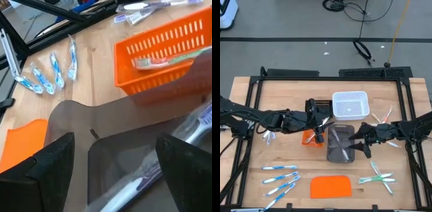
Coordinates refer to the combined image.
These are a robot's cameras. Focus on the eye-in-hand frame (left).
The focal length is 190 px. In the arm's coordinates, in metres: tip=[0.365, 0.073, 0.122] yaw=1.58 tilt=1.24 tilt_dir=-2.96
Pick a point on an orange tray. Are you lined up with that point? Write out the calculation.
Orange tray: at (172, 41)
Where the gripper would land if lowered straight down: (162, 208)
Error right in the picture ~ 0.082 m
Error up in the picture ~ 0.224 m
Picture right, in the arm's axes = (cos(yaw), sin(yaw)) = (cos(1.58), sin(1.58)) = (-0.009, 1.000)
Picture up, in the arm's axes = (-sin(yaw), cos(yaw)) = (-1.000, -0.009)
Move = error right * picture right + error up * picture up = 0.082 * (-0.009, 1.000) + 0.224 * (-1.000, -0.009) = (-0.225, 0.080) m
New position = tip + move = (0.365, 0.073) + (-0.225, 0.080) = (0.140, 0.153) m
Length of the move = sqrt((-0.225)**2 + 0.080**2) = 0.239 m
Lined up (within 0.02 m)? 0.239 >= 0.02, so no
